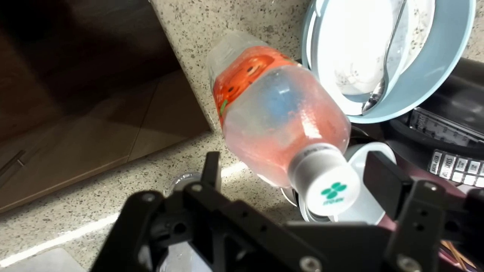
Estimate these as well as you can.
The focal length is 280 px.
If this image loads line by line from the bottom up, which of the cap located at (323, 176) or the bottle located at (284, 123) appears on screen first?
the cap
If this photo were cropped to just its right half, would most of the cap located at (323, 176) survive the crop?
yes
